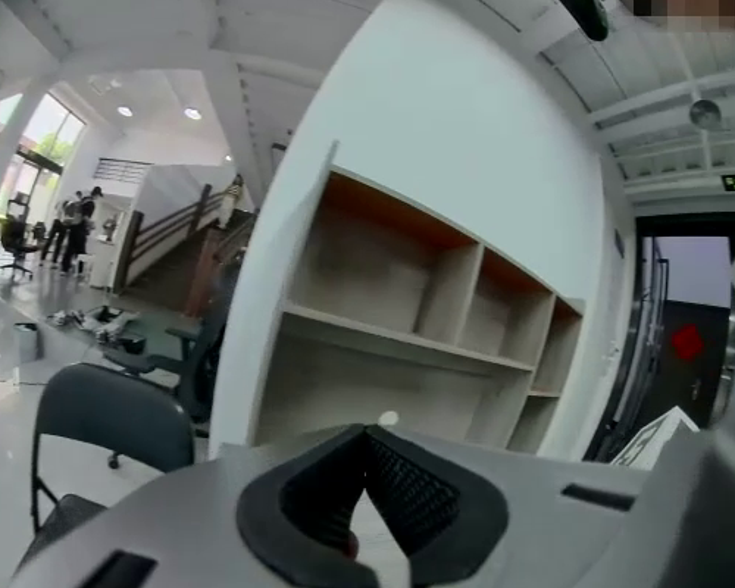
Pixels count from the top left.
Between the spot at pixel [322, 277] and the spot at pixel [549, 369], the nearer to the camera turns out to be the spot at pixel [322, 277].
The camera is separated from the spot at pixel [187, 300] by 114.9 inches.
The vector from the spot at pixel [549, 369] to the spot at pixel [482, 144] has a length of 30.2 inches.
